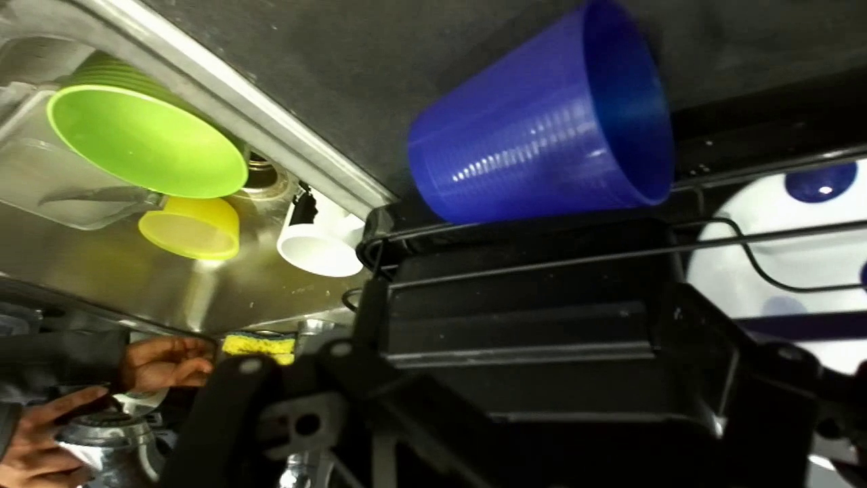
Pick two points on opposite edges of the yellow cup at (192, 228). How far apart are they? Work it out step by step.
Physical size ≈ 12.0 cm
Opposite edges: (138, 228), (240, 229)
Size in the image = √((240 - 138)² + (229 - 228)²) = 102 px
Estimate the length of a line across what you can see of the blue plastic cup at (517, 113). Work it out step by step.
Physical size ≈ 11.2 cm
Opposite edges: (411, 124), (665, 98)
Size in the image = √((665 - 411)² + (124 - 98)²) = 255 px
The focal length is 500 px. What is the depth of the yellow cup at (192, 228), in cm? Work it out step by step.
Depth = focal length × physical size / size in the image = 500 × 12.0 / 102 = 58.8 cm
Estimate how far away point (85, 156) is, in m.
0.412
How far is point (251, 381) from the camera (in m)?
0.100
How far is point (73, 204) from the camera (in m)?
0.532
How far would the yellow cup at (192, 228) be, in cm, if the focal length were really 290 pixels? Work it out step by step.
Depth = focal length × physical size / size in the image = 290 × 12.0 / 102 = 34.1 cm
